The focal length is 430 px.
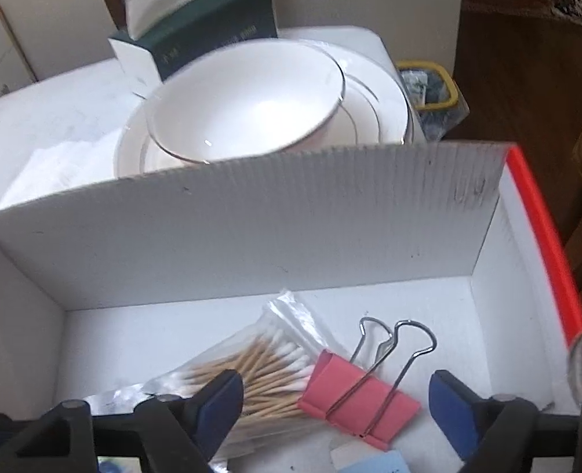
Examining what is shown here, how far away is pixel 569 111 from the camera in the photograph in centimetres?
139.6

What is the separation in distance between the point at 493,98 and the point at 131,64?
4.799 ft

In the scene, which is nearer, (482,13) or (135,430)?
(135,430)

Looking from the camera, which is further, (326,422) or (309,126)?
(309,126)

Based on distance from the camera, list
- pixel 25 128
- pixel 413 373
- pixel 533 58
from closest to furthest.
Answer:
pixel 413 373, pixel 25 128, pixel 533 58

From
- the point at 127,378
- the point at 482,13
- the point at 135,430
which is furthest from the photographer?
the point at 482,13

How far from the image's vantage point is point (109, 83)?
1.501 feet

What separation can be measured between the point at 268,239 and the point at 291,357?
0.199ft

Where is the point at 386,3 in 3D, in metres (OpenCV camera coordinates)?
(0.237, -0.633, 1.025)

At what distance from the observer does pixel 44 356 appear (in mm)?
240

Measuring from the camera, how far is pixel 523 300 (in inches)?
6.29

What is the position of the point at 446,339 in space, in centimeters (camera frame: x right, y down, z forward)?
(8.7, 5.8, 22.7)

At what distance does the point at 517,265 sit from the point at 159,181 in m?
0.159

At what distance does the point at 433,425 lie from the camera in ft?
0.659

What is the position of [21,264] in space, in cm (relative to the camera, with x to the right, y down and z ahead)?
(-16.6, 1.2, 22.7)

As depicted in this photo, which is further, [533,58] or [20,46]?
[533,58]

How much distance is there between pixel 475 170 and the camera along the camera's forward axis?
6.88 inches

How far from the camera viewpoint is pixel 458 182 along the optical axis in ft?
0.595

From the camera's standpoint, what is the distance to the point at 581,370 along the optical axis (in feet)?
0.375

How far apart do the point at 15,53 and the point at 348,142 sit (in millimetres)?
1289

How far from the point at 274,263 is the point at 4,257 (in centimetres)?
16.5

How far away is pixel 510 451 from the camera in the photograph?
63 mm

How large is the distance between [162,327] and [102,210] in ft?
0.307
